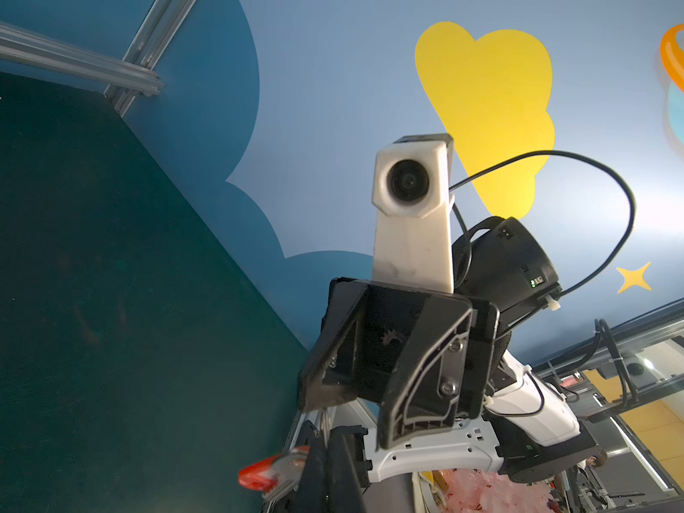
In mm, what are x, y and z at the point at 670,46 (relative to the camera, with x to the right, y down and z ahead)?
(494, -294, 497)

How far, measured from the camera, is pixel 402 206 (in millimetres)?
157

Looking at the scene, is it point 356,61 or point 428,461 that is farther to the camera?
point 356,61

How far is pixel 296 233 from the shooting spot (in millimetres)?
665

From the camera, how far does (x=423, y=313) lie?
0.486 ft

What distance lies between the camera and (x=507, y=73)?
53.1 centimetres

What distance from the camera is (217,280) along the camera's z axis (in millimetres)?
570

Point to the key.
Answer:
(264, 473)

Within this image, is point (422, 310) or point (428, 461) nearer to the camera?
point (422, 310)

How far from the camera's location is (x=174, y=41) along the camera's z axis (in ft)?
1.876

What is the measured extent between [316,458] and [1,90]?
2.148 feet

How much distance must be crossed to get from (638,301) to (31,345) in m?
0.994

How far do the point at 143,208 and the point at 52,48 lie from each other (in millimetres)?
228

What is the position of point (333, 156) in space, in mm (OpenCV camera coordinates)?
(-21, -186, 604)

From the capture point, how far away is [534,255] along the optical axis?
8.66 inches

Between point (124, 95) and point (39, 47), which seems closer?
point (39, 47)

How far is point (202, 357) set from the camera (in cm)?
44.6

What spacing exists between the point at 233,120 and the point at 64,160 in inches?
11.47
